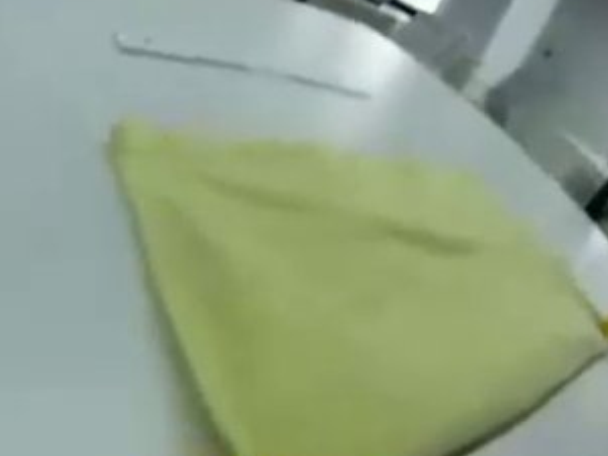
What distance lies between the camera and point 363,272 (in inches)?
8.35

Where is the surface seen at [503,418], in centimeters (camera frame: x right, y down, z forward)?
(10.2, 8.9, 18.1)

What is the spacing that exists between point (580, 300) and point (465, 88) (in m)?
3.80

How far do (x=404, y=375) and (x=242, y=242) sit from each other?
9.4cm

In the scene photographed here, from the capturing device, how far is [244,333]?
15.6cm

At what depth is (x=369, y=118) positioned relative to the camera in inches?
17.30

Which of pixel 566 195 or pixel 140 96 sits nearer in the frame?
pixel 140 96

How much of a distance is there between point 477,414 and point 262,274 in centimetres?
11.6

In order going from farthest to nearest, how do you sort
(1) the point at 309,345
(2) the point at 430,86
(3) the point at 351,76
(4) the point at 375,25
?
(4) the point at 375,25 > (2) the point at 430,86 > (3) the point at 351,76 > (1) the point at 309,345

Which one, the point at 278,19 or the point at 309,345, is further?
the point at 278,19

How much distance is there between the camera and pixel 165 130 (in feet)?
0.84

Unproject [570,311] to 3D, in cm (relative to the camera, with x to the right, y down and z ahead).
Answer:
(21.7, 5.8, 29.4)

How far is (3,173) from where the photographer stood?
0.17 m

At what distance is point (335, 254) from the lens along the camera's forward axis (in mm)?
216

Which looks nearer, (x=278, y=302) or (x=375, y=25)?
(x=278, y=302)

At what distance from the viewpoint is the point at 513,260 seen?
0.31 metres

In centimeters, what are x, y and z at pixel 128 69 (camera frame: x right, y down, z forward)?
(-13.6, -13.2, 31.3)

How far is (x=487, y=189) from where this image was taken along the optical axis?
43.1 centimetres

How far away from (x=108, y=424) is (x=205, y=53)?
0.38 metres

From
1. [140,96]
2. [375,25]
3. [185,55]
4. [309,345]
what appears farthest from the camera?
[375,25]

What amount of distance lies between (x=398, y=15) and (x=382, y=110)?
251.4 centimetres

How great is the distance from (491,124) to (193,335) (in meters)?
0.80

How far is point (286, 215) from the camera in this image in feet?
0.75
